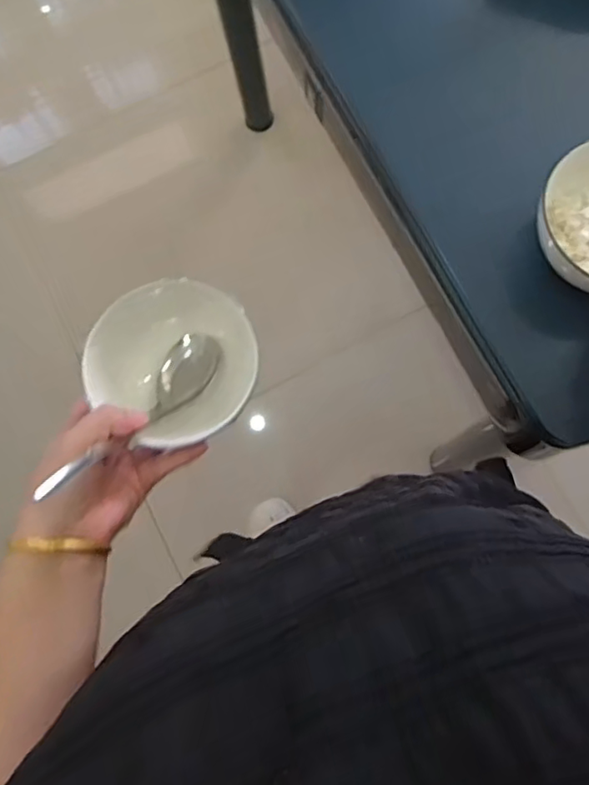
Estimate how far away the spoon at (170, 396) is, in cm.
39.4
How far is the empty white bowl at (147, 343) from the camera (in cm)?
41.5
